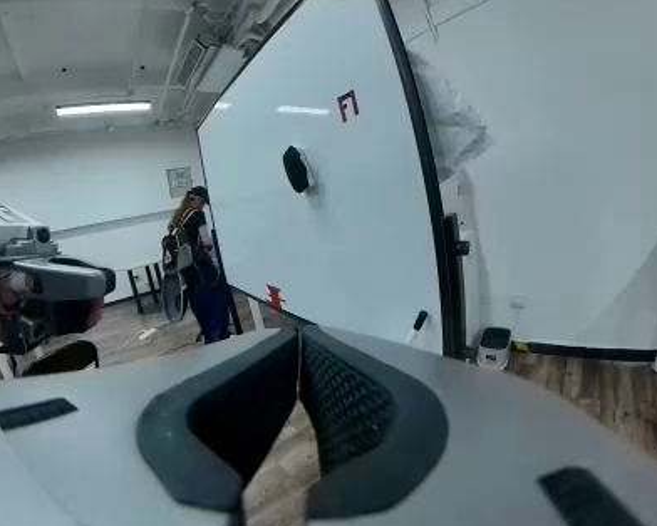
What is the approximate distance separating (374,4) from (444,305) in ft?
1.91

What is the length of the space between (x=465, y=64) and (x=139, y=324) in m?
4.43

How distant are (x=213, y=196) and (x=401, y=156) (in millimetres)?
1068

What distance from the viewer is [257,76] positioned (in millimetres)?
638

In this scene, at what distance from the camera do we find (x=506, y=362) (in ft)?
4.25

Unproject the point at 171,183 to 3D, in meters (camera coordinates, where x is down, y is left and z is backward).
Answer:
(-1.415, 2.954, -4.035)

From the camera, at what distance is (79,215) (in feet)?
10.21

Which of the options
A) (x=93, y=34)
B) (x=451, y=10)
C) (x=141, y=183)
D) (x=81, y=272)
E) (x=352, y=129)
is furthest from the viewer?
(x=141, y=183)

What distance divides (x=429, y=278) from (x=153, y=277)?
4.46 metres

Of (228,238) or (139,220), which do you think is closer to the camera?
(228,238)

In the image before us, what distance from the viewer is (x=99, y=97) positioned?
230.5 cm

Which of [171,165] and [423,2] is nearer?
[423,2]

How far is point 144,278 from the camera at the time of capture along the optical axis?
3.65 meters

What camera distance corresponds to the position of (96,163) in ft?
10.32

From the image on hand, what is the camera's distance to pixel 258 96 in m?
0.66

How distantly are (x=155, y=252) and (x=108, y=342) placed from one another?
203.4cm

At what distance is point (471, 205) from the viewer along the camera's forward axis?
1.45 metres

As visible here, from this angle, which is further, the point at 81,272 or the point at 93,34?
the point at 93,34

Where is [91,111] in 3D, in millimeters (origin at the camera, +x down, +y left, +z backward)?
(-1876, 3153, -2081)

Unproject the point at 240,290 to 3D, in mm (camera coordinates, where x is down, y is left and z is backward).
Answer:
(149, 436, -1235)

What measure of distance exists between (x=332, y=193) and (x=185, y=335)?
2922 millimetres

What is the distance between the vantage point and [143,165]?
367.5 centimetres

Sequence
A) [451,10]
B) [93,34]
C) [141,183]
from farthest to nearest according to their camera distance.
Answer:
[141,183] > [93,34] > [451,10]
